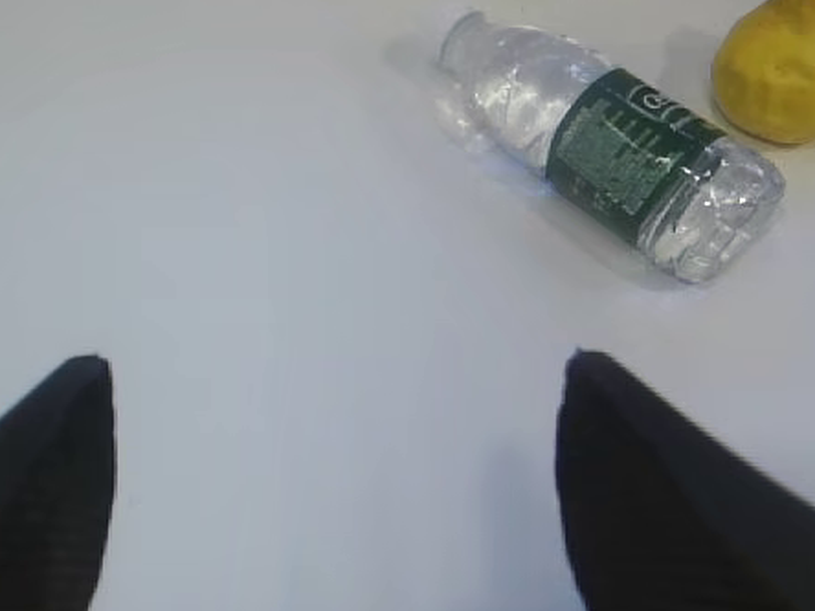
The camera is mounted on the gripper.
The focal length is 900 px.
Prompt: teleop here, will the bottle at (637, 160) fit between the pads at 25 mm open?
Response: No

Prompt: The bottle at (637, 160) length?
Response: 165 mm

